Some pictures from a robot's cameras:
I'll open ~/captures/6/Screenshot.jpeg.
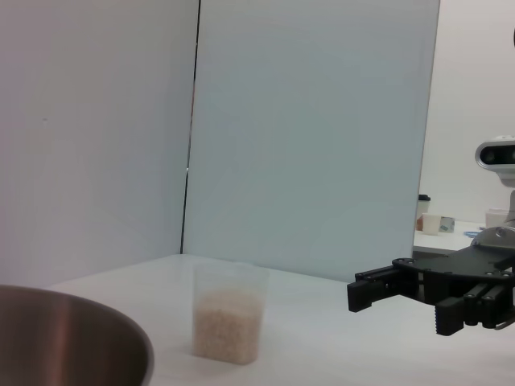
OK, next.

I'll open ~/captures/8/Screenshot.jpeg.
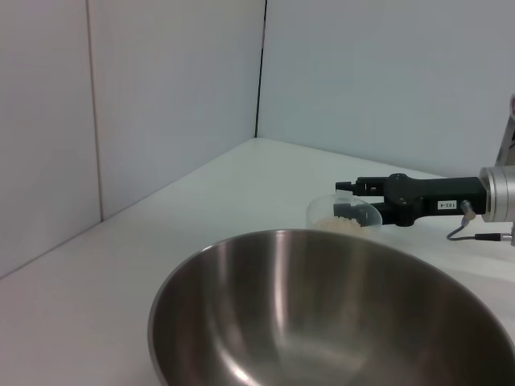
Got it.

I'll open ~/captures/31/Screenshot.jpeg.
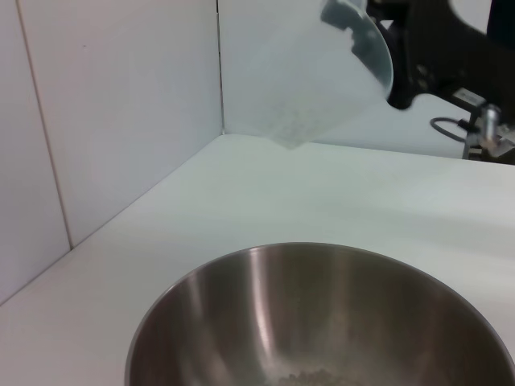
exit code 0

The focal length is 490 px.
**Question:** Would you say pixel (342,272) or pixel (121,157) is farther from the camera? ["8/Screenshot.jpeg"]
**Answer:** pixel (121,157)

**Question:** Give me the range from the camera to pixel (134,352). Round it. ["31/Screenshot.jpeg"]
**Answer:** 28 cm

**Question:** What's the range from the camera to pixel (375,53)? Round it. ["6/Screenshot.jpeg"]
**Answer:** 76 cm

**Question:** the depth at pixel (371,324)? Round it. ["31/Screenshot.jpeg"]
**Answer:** 37 cm

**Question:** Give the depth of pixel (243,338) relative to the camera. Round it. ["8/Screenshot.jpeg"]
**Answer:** 38 cm

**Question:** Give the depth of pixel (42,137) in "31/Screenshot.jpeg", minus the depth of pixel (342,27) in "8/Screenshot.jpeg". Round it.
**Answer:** -29 cm

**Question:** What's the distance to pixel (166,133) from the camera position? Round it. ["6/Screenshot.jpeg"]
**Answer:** 82 cm

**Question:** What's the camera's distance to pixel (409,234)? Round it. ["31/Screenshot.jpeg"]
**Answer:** 57 cm

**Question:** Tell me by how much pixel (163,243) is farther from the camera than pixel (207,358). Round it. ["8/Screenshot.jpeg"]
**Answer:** 19 cm

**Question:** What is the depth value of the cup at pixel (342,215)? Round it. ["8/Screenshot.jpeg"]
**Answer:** 51 cm

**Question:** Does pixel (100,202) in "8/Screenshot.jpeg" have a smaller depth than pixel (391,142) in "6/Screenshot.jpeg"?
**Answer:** yes

